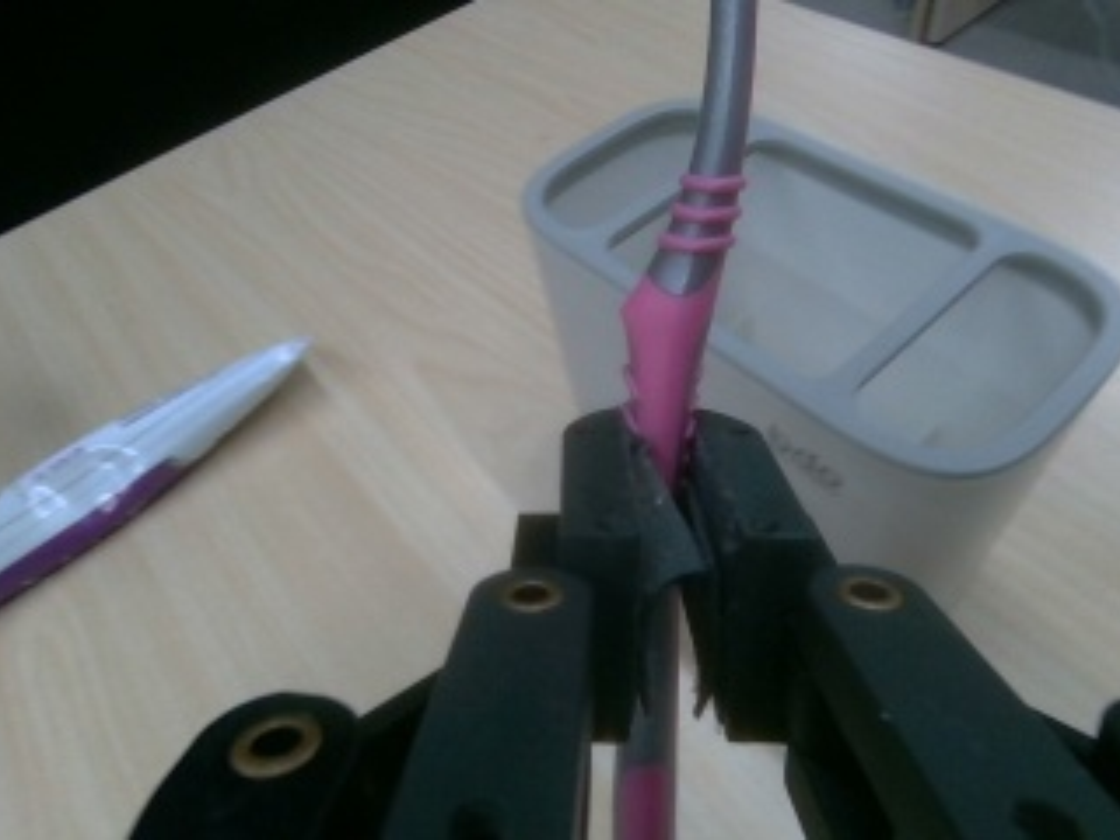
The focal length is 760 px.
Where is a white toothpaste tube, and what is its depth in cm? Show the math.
Location: (50, 516)
Endpoints: (45, 461), (96, 537)
Apparent size = √((96 - 45)² + (537 - 461)²) = 92 px
Physical size ≈ 3.5 cm
Depth = focal length × physical size / apparent size = 760 × 3.5 / 92 = 28.9 cm
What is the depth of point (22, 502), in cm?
28.5
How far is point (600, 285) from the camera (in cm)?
19.5
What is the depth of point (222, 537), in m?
0.295
